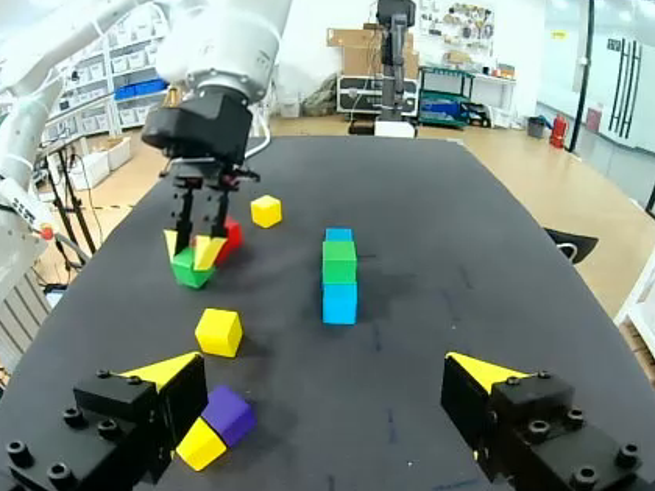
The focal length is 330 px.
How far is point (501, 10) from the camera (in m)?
3.413
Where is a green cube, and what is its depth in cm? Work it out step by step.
Pixel: (337, 253)
Opposite edges: (339, 242), (339, 282)
Span in pixels = 282 − 242 = 40 px
True span ≈ 3.8 cm
Distance from the camera = focal length × true span / span in pixels = 330 × 3.8 / 40 = 31.4 cm
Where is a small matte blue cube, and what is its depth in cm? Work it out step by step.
Pixel: (337, 296)
Opposite edges: (339, 284), (339, 323)
Span in pixels = 323 − 284 = 39 px
True span ≈ 3.7 cm
Distance from the camera = focal length × true span / span in pixels = 330 × 3.7 / 39 = 31.3 cm
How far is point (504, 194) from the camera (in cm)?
55.3
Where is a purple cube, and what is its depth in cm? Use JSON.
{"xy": [230, 416], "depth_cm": 19.2}
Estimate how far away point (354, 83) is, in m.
3.555
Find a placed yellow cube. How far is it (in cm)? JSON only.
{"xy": [203, 445], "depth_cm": 17.3}
